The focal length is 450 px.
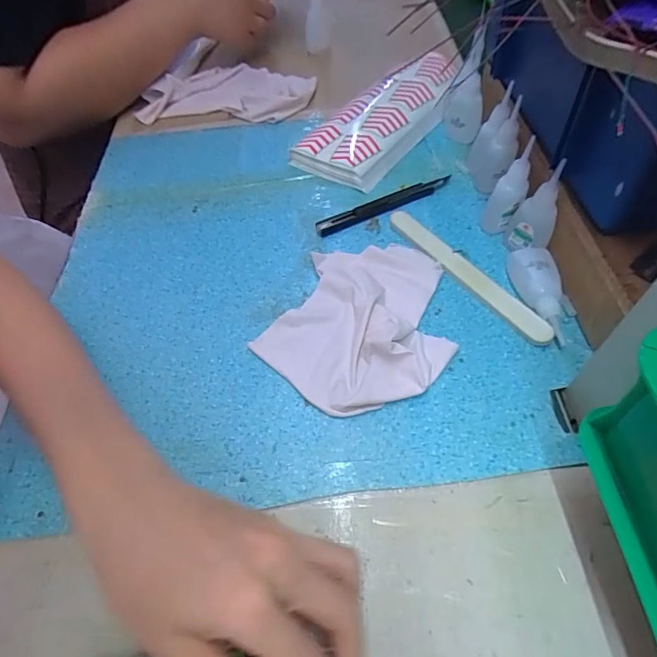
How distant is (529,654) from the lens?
236mm

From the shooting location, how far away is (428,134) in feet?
1.606

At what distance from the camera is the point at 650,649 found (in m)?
0.232

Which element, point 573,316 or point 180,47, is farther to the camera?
point 180,47

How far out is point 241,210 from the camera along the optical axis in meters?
0.447

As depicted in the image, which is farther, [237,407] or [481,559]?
[237,407]

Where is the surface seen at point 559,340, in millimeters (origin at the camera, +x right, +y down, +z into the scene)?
(172, 9, 333)

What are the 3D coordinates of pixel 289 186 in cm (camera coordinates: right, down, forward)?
(-4.0, -14.6, 46.2)

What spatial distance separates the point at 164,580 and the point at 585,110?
0.354 metres

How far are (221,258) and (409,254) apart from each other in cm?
17.0

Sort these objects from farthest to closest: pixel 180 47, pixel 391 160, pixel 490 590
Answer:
pixel 180 47 > pixel 391 160 > pixel 490 590

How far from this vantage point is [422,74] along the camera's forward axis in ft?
1.664

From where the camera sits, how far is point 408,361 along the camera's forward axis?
0.326 metres

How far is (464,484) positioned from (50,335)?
0.280m

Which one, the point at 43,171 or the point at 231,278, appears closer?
the point at 231,278

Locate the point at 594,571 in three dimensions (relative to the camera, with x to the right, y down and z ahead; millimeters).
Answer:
(151, 138, 255)

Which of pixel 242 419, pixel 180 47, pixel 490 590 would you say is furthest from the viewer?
pixel 180 47

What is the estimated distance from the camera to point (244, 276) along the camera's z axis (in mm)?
396

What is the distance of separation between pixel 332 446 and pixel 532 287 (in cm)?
19.8

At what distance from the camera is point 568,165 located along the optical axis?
0.326 m

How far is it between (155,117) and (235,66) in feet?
0.432

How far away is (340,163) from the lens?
1.480 ft

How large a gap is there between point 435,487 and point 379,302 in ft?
0.473
